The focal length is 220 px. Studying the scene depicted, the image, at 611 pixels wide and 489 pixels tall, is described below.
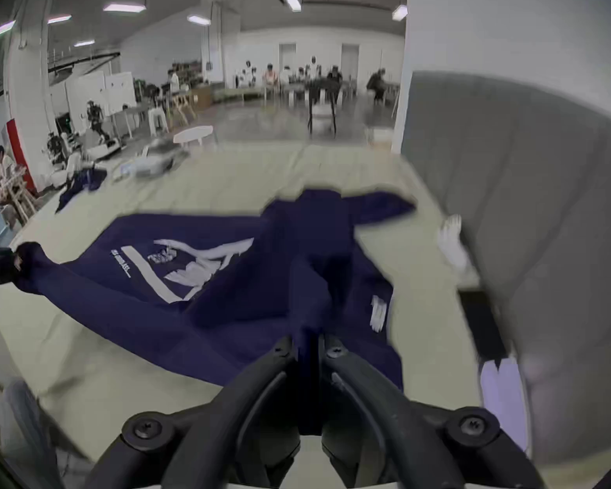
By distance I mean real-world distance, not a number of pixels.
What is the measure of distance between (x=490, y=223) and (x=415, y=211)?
217mm

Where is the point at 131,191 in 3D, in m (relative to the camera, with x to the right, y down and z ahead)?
(-0.628, -0.187, 0.626)

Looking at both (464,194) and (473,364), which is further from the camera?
(464,194)

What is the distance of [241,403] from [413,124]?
896 mm

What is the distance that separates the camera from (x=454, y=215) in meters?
0.447

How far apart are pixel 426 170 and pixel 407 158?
20.3 centimetres

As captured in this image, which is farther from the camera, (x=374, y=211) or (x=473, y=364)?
(x=374, y=211)

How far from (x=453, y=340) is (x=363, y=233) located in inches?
10.62

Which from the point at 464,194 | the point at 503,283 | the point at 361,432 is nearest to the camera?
the point at 361,432

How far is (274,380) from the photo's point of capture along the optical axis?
0.233 feet

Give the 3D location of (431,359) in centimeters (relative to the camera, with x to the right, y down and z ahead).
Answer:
(17.4, 16.1, 25.2)

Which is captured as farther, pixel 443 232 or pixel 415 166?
pixel 415 166

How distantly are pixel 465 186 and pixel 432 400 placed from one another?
420 mm

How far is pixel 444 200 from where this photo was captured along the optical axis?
49.7 cm

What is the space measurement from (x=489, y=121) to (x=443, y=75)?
276mm

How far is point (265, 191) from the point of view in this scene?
22.74 inches

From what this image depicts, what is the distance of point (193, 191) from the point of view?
592mm

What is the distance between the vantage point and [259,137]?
8.945ft

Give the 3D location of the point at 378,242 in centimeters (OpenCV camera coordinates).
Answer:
(14.6, -0.3, 43.1)

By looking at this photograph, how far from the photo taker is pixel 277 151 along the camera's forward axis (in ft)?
2.736

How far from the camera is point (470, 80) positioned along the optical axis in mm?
311

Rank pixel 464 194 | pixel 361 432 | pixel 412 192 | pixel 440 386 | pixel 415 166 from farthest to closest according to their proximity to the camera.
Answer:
pixel 415 166
pixel 412 192
pixel 464 194
pixel 440 386
pixel 361 432

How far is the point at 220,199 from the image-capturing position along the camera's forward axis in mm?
555
